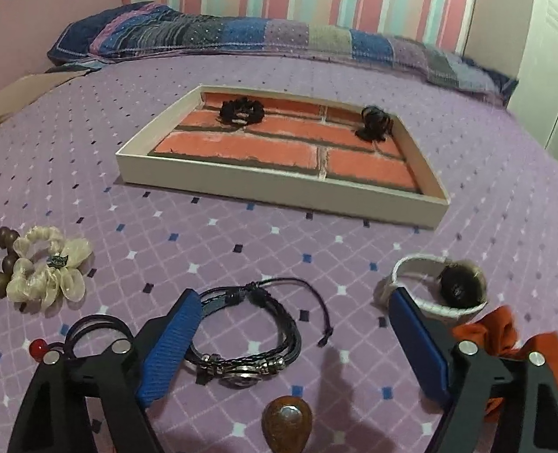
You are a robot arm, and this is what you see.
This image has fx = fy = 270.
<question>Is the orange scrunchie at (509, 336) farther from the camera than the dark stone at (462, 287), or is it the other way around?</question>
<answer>I'd go with the dark stone.</answer>
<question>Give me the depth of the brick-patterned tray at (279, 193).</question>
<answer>Approximately 24.1cm.</answer>
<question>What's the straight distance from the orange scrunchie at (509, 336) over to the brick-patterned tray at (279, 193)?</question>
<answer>Somewhere around 21.7cm.</answer>
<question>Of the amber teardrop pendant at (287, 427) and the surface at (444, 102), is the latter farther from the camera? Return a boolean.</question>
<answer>True</answer>
